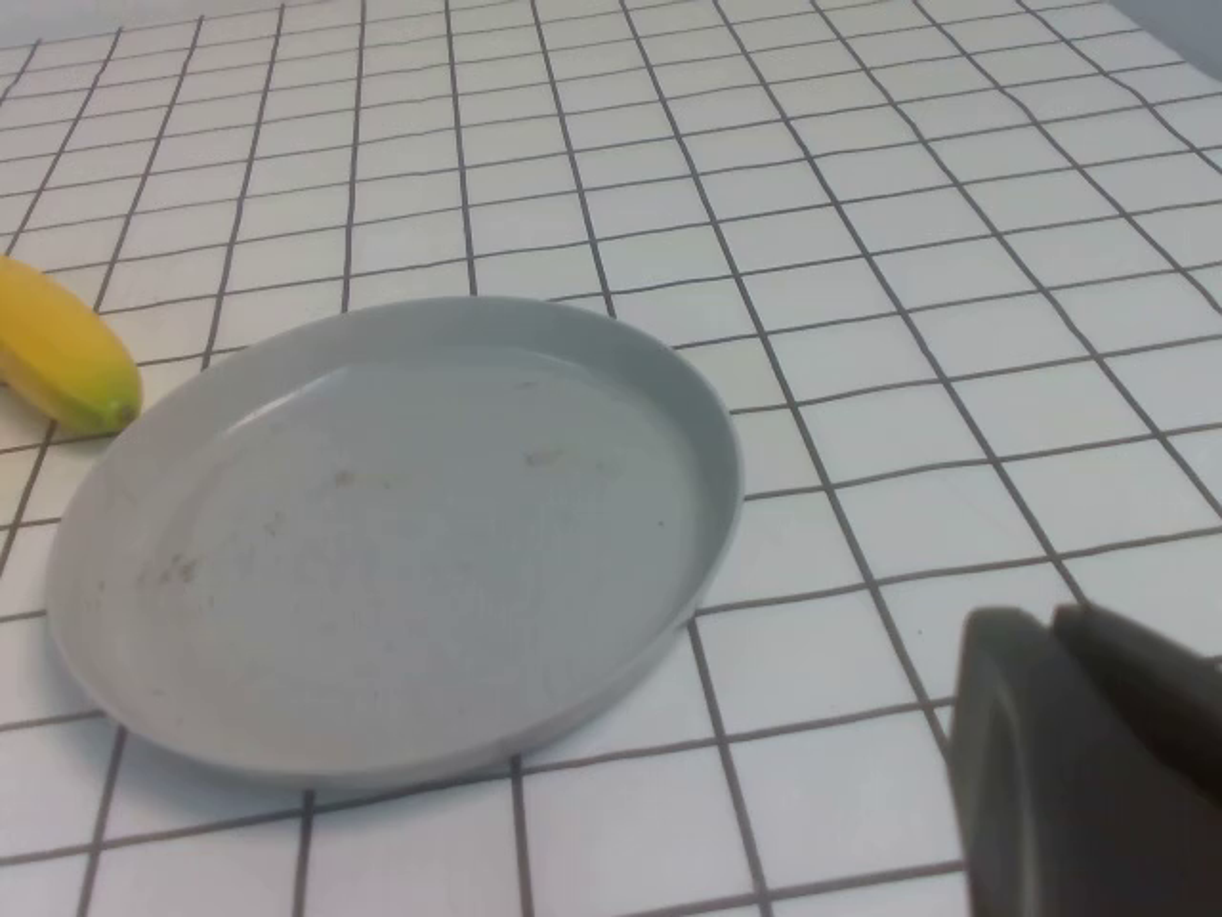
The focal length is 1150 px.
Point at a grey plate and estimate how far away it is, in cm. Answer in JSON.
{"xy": [403, 526], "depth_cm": 34.2}
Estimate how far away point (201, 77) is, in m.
0.639
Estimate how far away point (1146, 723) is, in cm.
9.1
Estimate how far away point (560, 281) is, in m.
0.443
